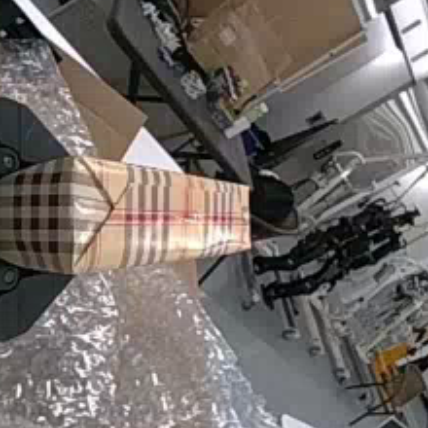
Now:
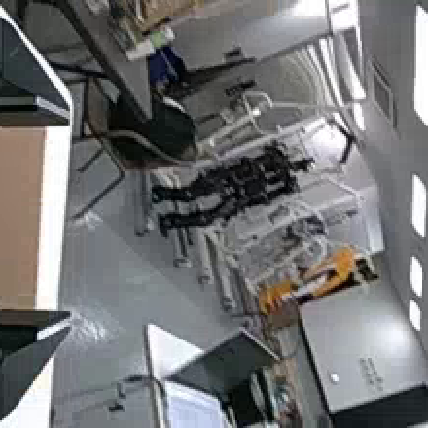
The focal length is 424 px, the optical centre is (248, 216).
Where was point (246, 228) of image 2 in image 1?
[350, 291]
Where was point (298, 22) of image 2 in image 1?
[378, 78]
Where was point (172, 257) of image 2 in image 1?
[280, 329]
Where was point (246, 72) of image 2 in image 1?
[330, 134]
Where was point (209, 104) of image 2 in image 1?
[298, 170]
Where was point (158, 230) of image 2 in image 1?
[263, 302]
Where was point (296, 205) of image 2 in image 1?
[403, 261]
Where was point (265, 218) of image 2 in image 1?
[370, 279]
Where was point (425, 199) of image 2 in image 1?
out of view
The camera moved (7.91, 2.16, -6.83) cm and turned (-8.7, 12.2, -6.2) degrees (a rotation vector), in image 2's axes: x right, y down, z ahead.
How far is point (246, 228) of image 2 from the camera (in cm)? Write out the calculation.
Match in image 1: (350, 291)
Lens distortion: small
Corrected for the turn = (350, 291) rotated by (8.7, -12.2, 6.2) degrees = (252, 230)
Shift in x = 252 - 246 = 6 px, too small to triangulate
Depth ~ 532.4 cm
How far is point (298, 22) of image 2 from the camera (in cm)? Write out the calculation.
Match in image 1: (378, 78)
Lens distortion: small
Corrected for the turn = (378, 78) rotated by (8.7, -12.2, 6.2) degrees = (306, 21)
Shift in x = 306 - 298 = 8 px, too small to triangulate
Depth ~ 495.5 cm
